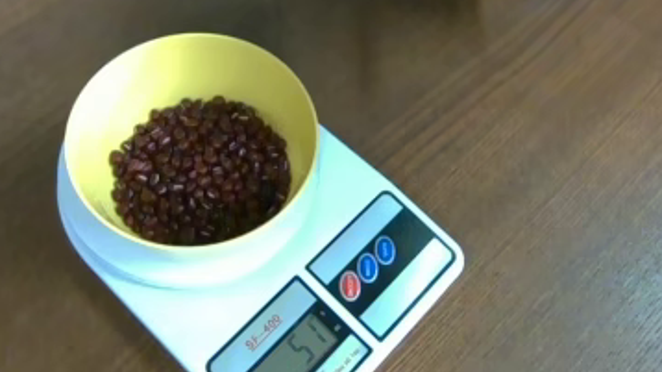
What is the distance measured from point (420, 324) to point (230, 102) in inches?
6.39

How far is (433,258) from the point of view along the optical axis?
1.108 ft

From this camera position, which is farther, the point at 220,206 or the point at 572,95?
the point at 572,95

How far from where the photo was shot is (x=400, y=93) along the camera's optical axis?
16.09 inches

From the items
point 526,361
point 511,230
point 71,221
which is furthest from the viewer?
point 511,230

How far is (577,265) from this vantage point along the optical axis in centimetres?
36.2

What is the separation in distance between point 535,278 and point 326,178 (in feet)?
0.441

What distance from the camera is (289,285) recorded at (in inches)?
12.43

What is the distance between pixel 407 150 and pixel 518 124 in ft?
0.257

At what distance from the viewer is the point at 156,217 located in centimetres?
30.1

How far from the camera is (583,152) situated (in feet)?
1.312

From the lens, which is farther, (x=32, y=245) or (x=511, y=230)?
(x=511, y=230)

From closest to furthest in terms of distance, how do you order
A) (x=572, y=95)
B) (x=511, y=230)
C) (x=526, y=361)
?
1. (x=526, y=361)
2. (x=511, y=230)
3. (x=572, y=95)

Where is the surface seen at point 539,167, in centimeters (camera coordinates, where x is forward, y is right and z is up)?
(39.1, 13.1, 1.1)

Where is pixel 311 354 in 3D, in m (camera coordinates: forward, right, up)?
(0.305, -0.010, -0.086)

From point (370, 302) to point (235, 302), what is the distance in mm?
72

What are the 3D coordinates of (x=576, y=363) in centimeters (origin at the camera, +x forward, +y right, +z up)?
(33.4, 13.3, -9.7)

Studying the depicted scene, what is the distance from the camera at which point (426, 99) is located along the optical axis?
1.341ft

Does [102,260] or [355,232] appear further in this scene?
[355,232]

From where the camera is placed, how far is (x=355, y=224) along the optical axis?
1.104 feet

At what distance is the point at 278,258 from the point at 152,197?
7.4 centimetres

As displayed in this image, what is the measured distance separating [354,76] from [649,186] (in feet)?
0.658

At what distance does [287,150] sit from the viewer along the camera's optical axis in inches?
12.67
